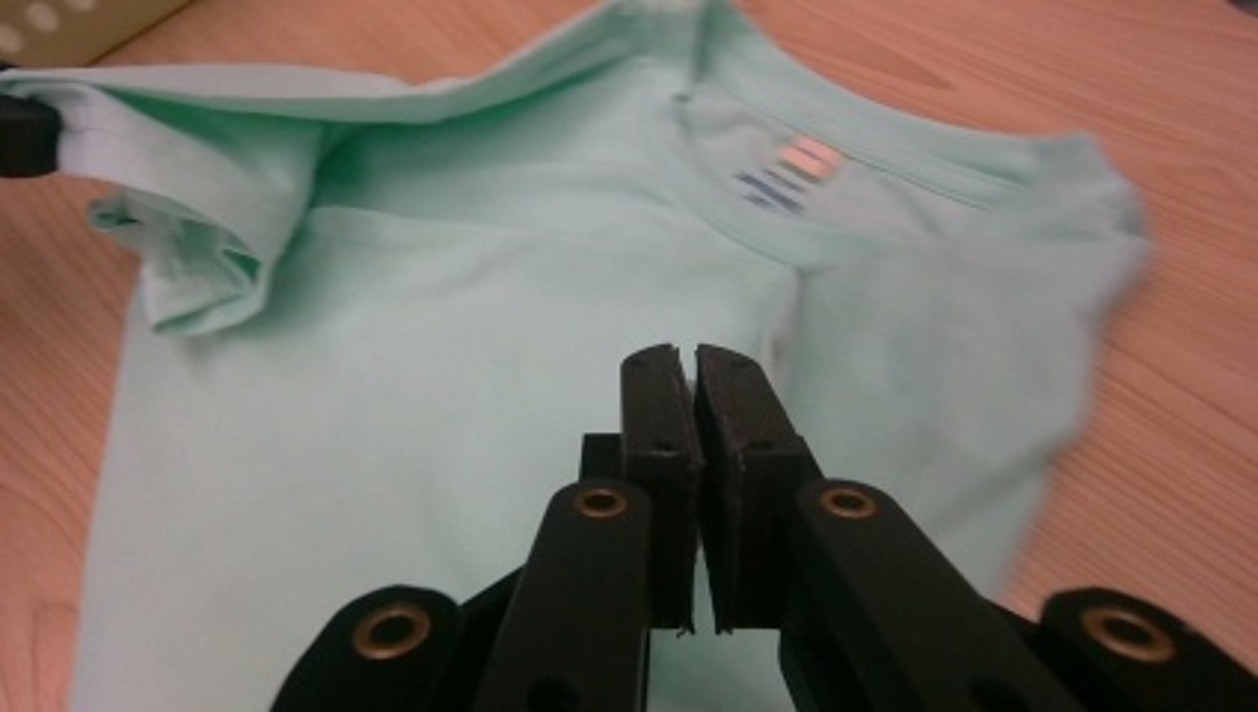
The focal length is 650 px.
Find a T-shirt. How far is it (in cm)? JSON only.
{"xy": [422, 247], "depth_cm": 19.0}
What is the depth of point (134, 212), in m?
0.180
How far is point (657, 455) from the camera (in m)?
0.077
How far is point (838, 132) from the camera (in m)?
0.194
